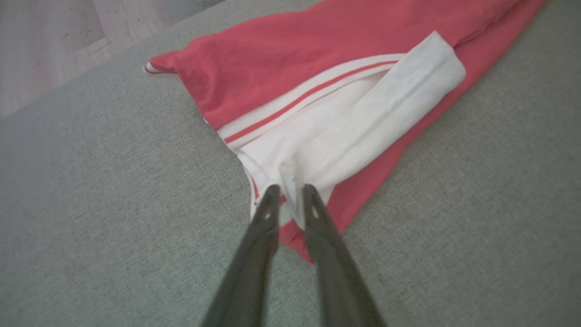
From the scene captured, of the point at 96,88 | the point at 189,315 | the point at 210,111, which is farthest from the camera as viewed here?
the point at 96,88

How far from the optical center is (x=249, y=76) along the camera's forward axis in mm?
148

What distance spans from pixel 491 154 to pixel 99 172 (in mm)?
278

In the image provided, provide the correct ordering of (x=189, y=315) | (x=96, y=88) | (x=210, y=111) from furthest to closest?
(x=96, y=88)
(x=210, y=111)
(x=189, y=315)

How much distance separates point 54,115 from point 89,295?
176mm

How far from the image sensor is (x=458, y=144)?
14.7 cm

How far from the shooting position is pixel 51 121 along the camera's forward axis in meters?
0.195

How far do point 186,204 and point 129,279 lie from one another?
56 mm

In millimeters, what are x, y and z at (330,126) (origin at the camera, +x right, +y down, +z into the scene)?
(23, -27, 129)

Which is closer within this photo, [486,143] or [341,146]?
[341,146]

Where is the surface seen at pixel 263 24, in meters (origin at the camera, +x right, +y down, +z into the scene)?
(-0.019, -0.107, 0.157)

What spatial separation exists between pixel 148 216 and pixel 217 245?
0.173ft

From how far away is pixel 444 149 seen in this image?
14.6 cm

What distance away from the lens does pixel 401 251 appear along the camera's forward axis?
0.128 meters

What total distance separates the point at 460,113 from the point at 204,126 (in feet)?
0.610

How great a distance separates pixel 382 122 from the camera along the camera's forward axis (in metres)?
0.126

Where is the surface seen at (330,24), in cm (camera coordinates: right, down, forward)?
(3.0, -11.0, 16.2)

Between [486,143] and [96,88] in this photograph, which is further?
[96,88]

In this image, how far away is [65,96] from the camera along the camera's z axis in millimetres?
207

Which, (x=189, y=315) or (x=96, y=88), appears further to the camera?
(x=96, y=88)

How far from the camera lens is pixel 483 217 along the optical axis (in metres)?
0.132

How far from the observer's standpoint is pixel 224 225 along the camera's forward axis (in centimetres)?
13.8

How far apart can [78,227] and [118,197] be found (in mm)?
34
